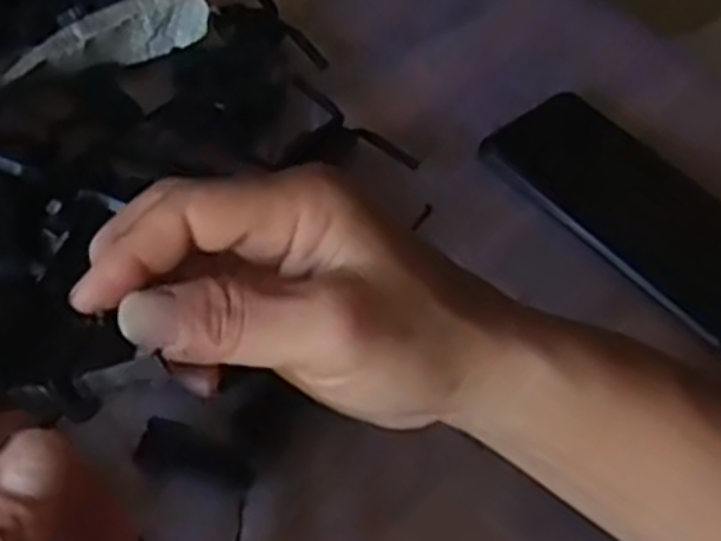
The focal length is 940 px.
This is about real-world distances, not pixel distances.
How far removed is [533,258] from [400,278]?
0.750 ft

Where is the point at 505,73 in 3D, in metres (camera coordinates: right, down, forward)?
(0.081, -0.112, 0.541)

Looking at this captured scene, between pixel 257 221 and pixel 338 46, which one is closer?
pixel 257 221

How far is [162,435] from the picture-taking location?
14.70 inches

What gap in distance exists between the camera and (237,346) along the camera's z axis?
0.266m

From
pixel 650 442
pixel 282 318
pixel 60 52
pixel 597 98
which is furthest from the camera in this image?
pixel 597 98

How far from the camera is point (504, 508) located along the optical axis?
0.389 meters

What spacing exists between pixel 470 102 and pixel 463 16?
0.066 meters

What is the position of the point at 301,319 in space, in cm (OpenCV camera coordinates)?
(-1.6, 1.4, 26.2)

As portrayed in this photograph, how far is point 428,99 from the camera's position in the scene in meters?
0.524

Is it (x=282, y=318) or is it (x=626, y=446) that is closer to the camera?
(x=282, y=318)

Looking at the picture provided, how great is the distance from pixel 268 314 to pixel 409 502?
152 mm

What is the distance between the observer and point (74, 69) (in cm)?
49.1

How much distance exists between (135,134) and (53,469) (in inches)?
10.60

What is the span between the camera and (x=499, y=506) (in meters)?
0.389

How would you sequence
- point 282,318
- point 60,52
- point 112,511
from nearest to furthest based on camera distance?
point 282,318 < point 112,511 < point 60,52

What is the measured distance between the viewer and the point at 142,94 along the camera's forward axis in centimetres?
49.9

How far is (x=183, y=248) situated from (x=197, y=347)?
0.030m

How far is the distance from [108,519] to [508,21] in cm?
36.1

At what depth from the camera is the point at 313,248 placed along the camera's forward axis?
0.279m

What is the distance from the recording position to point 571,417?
0.300 m

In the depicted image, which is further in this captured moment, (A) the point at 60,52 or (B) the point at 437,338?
(A) the point at 60,52

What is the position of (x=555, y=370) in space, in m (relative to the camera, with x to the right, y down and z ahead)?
(0.059, 0.030, 0.291)
